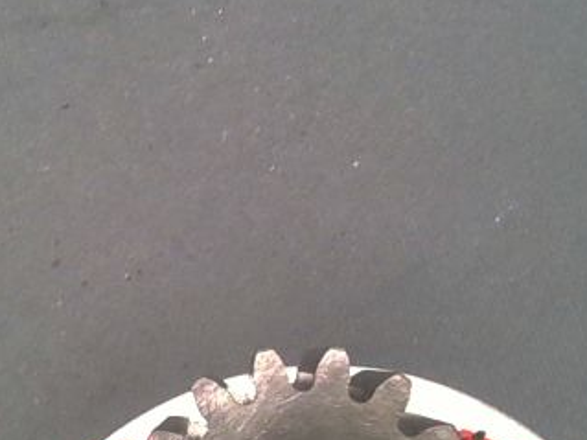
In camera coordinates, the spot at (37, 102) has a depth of 0.14 m.
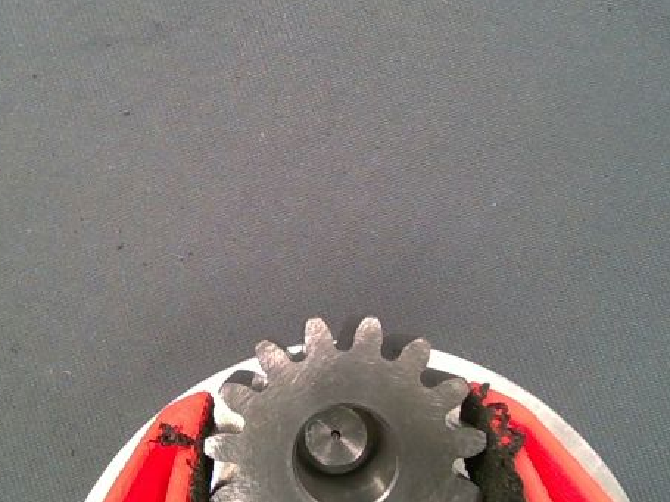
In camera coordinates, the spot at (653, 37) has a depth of 0.15 m.
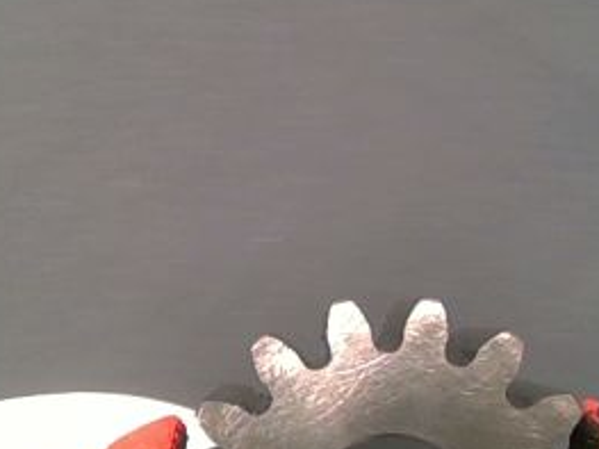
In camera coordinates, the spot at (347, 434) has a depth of 0.08 m.
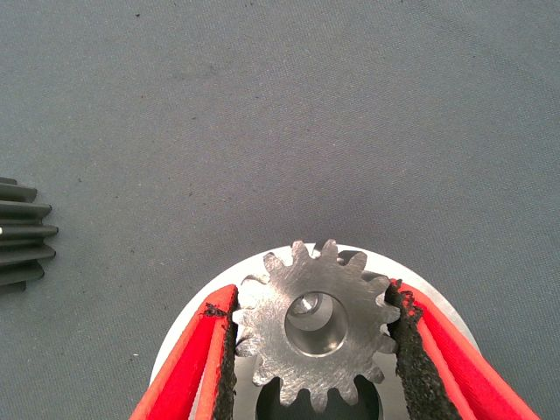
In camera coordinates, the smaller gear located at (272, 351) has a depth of 0.08 m.
